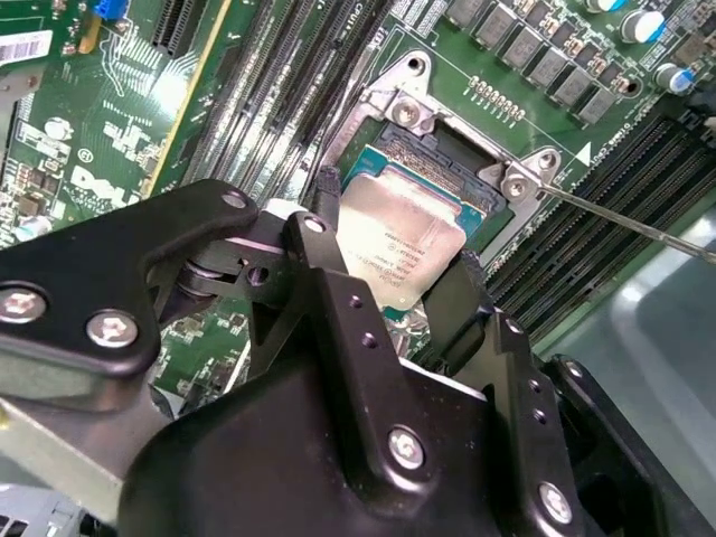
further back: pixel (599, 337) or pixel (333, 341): pixel (599, 337)
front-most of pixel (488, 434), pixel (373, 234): pixel (488, 434)
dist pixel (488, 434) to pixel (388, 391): 1.1 inches
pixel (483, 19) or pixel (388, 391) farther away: pixel (483, 19)
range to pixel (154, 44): 5.1 inches
